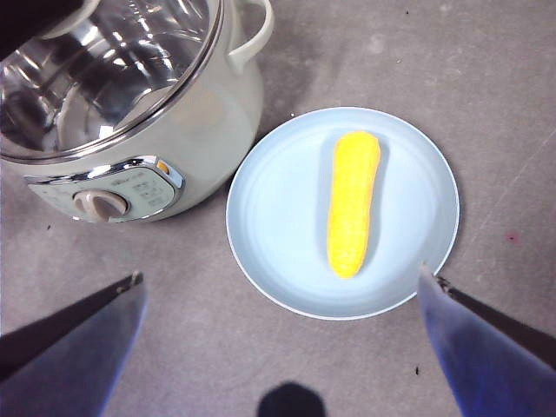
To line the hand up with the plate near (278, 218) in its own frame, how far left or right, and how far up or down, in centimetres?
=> left: 0.5 cm, down: 7.1 cm
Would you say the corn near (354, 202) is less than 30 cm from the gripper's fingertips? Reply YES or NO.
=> YES
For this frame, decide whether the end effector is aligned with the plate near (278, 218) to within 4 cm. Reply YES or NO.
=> NO
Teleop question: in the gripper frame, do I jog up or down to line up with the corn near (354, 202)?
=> down
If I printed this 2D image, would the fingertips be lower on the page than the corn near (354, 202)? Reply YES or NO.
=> YES
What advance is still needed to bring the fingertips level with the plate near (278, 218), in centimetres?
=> 22.5 cm
